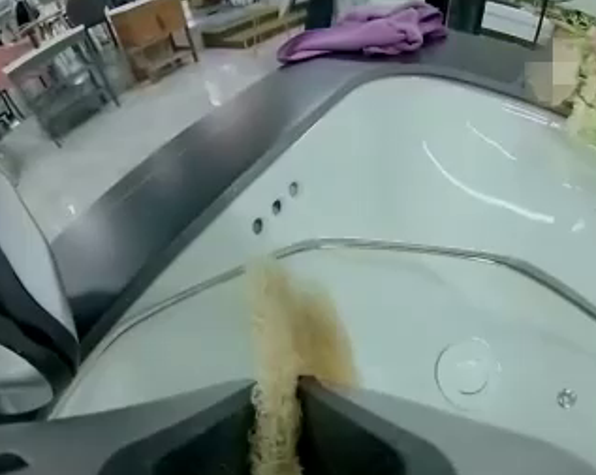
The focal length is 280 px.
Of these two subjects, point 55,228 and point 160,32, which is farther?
point 160,32

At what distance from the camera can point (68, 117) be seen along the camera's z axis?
6.684 ft

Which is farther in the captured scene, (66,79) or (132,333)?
(66,79)

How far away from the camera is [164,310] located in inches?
5.29

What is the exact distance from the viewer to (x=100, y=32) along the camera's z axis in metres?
2.414

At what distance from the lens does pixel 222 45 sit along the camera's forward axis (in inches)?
108.77

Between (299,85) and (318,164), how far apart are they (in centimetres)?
8.0

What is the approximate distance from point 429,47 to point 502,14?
4.026m

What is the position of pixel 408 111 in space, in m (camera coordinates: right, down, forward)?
(0.100, -0.114, 0.235)

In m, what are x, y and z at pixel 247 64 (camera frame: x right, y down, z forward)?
(-0.467, -1.614, 2.384)

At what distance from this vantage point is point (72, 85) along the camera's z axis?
2.102 metres

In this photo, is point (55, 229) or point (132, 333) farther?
point (55, 229)

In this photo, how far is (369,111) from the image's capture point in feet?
0.782

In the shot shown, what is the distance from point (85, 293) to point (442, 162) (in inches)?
10.63

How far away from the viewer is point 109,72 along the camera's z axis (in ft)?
7.413

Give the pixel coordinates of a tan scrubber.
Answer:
(288,327)

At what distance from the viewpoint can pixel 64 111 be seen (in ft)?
6.523

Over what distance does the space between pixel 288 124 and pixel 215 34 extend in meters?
3.420
